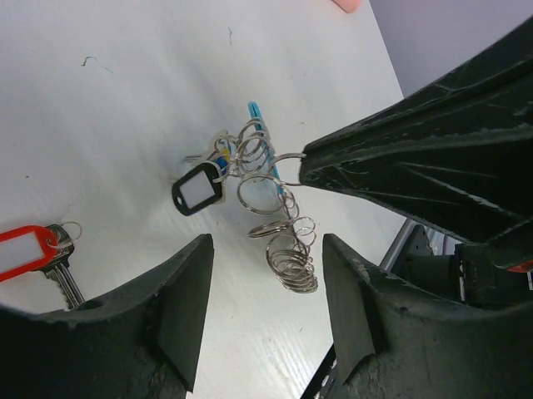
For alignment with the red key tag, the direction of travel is left.
